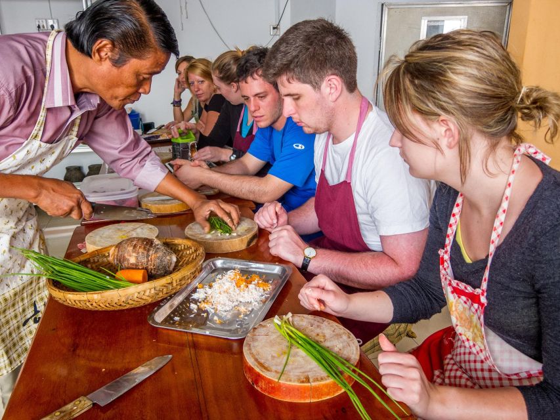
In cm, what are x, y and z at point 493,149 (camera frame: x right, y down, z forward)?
(56, -16, 110)

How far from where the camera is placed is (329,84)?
1.80 m

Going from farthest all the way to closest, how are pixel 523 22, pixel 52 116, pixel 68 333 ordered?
pixel 523 22 > pixel 52 116 > pixel 68 333

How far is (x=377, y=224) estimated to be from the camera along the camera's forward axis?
168 cm

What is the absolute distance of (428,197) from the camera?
169 centimetres

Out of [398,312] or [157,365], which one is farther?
[398,312]

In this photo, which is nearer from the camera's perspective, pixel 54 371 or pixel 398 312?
pixel 54 371

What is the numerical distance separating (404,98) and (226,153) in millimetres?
2763

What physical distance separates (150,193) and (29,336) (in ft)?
3.20

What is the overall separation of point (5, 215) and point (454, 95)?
71.8 inches

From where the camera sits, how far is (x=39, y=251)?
2076 mm

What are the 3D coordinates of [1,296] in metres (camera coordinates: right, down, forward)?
(-1.20, 0.38, 1.80)

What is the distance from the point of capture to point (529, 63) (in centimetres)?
464

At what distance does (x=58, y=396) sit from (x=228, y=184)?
1713mm

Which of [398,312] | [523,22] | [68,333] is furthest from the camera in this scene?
[523,22]

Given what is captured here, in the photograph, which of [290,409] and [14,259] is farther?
[14,259]

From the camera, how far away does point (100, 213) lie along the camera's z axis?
2.13 metres

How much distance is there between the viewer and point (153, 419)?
0.90 meters

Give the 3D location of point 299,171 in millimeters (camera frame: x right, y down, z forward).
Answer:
(113, -221, 2406)

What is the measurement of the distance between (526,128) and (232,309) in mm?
4386

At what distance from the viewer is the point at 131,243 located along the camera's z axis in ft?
4.68

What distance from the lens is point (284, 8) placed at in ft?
20.3

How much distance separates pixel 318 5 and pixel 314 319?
5503 mm
